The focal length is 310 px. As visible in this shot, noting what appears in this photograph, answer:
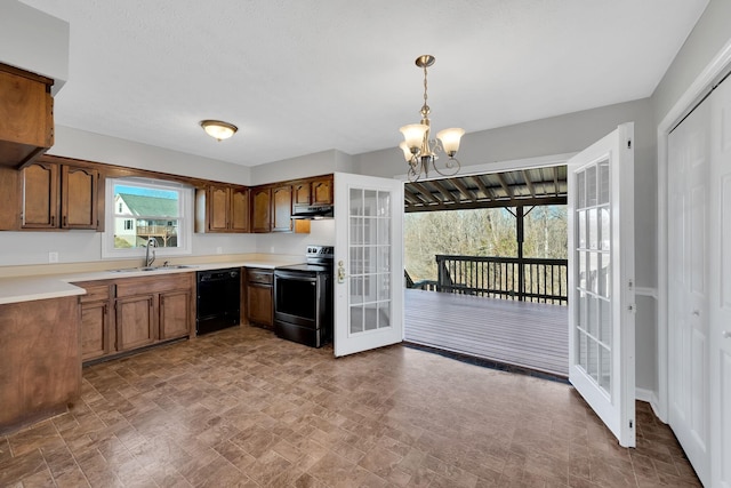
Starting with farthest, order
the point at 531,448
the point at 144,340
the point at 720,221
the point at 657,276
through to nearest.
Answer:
1. the point at 144,340
2. the point at 657,276
3. the point at 531,448
4. the point at 720,221

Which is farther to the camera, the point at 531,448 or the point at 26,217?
the point at 26,217

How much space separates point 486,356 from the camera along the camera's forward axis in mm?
3562

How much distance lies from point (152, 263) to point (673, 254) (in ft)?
18.2

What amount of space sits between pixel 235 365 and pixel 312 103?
2803 mm

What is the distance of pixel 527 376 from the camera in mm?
3064

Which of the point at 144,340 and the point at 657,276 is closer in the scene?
the point at 657,276

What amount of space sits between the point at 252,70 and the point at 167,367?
3058 millimetres

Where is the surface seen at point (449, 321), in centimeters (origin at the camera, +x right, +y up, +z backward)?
(135, -125, -497)

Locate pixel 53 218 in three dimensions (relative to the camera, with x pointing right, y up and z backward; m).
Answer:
(-3.30, 0.27, -3.26)

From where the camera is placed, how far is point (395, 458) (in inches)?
75.4

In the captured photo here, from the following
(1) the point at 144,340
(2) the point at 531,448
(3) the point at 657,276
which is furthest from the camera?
(1) the point at 144,340

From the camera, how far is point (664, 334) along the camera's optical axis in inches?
89.7

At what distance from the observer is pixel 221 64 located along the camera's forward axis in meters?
2.21

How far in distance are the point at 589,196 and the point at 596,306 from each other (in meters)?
0.89

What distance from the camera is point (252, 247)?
18.5 feet

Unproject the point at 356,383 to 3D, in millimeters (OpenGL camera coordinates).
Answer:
(-81, -1318, -2922)

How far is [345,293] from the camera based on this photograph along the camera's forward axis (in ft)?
11.7

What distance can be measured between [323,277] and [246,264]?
154 centimetres

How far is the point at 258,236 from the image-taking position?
5.64m

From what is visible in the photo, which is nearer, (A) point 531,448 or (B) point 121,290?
(A) point 531,448

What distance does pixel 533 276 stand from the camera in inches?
255

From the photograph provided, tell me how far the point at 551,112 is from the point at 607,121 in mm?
470
